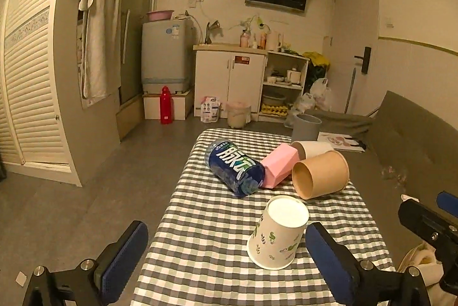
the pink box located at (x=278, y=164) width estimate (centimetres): 5.4
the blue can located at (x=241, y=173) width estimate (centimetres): 6.3
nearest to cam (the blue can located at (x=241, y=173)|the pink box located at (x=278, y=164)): blue can
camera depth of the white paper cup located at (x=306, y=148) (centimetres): 39.3
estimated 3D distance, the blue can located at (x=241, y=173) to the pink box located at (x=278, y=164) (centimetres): 8.9
